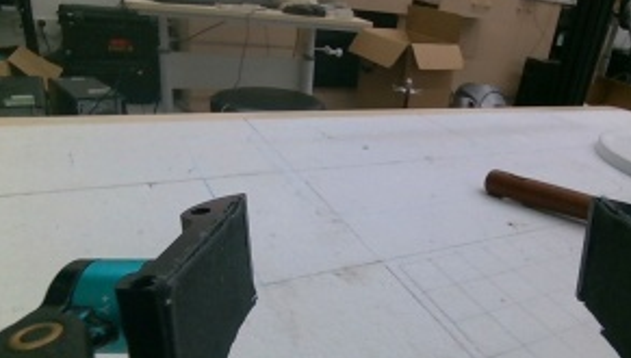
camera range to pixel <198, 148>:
375 mm.
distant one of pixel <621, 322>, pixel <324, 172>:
Pixel <324, 172>.
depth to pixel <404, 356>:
176 mm.
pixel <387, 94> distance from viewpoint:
2359 mm.
